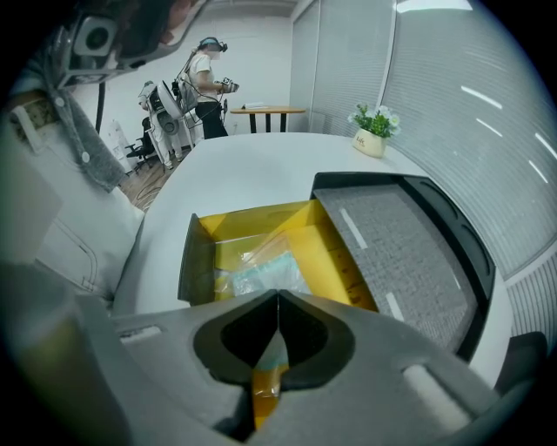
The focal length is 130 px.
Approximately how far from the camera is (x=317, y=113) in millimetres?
1291

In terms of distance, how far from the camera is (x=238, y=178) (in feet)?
0.832

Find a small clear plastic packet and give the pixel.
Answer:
(260, 277)

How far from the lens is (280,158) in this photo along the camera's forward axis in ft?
1.027

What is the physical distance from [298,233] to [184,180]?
0.915ft

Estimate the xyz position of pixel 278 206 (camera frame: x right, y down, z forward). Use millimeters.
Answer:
(-1, -18, 132)

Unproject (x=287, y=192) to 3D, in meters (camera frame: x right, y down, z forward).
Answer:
(0.014, -0.058, 0.226)

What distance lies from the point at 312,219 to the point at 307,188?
96 millimetres

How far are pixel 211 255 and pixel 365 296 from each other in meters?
0.174

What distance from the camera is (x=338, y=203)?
12.0 cm

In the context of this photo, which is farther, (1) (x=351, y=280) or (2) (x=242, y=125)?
(2) (x=242, y=125)

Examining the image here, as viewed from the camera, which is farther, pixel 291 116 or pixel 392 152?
pixel 291 116

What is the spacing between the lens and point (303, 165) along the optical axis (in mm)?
296

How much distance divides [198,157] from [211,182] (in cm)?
17.9

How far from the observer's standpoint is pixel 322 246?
15.2 centimetres

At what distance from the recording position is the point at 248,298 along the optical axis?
0.284ft

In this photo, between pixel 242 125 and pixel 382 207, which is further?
pixel 242 125

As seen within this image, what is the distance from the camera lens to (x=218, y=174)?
264 millimetres
